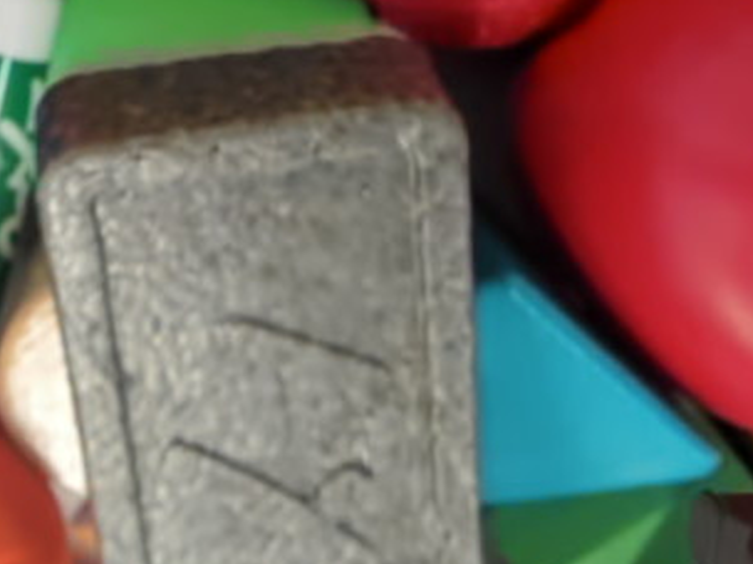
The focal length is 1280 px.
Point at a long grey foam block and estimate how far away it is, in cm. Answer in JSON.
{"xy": [258, 213], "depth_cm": 14.7}
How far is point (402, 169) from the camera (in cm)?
14.6
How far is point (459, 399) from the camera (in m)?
0.16
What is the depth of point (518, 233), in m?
0.21
